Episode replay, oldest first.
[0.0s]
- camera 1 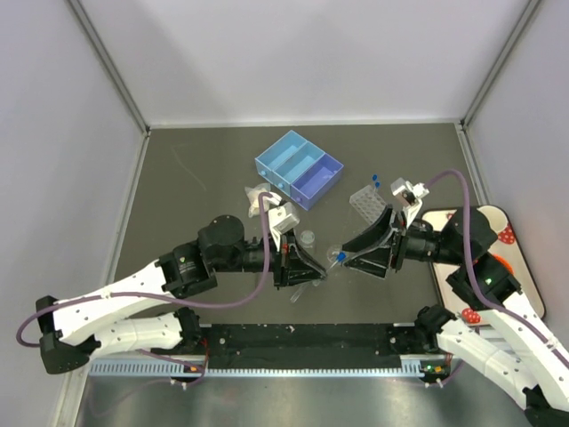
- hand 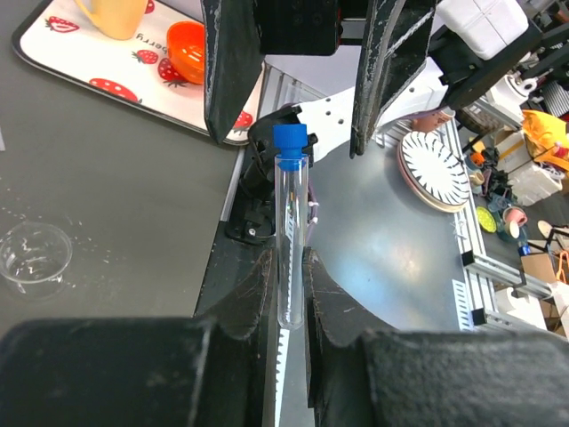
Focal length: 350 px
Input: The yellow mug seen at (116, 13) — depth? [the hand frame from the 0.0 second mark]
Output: approximately 51.8 cm
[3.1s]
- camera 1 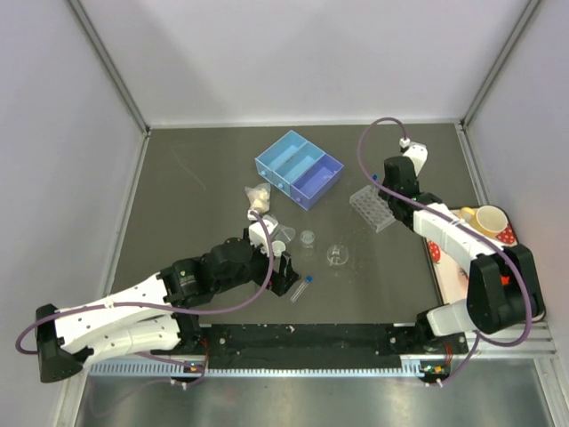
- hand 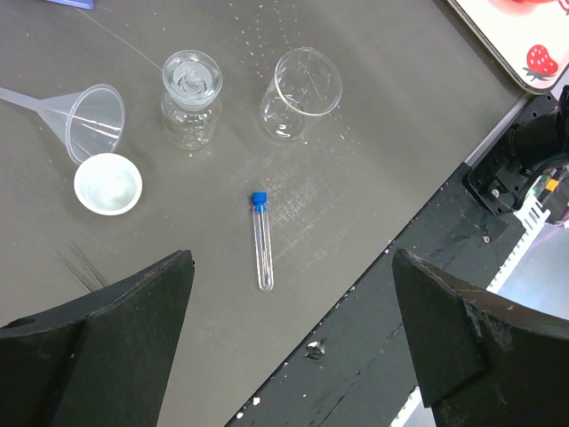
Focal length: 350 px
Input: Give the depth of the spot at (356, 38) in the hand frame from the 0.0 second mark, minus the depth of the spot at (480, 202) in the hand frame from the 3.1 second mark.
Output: -21.7 cm
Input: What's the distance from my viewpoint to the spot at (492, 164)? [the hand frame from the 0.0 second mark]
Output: approximately 289.6 cm
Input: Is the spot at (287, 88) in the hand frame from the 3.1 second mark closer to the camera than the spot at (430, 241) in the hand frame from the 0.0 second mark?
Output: yep
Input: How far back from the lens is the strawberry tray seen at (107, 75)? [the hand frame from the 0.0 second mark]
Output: approximately 51.5 cm
